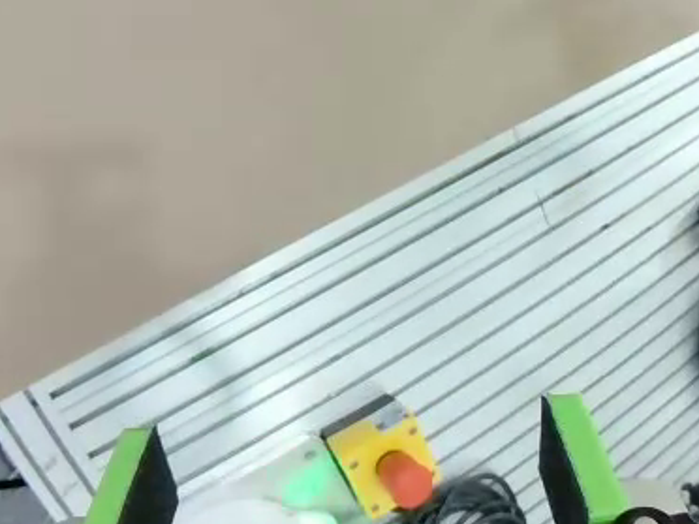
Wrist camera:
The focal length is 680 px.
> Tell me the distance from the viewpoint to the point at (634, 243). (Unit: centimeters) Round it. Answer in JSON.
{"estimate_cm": 69}
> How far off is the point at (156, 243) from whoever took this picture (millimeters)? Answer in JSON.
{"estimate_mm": 390}
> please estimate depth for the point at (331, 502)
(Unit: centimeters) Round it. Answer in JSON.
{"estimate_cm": 59}
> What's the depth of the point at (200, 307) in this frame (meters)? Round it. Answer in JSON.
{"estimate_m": 0.55}
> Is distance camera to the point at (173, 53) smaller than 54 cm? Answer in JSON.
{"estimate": true}
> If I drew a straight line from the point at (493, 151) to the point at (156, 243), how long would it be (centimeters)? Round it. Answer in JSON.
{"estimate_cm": 34}
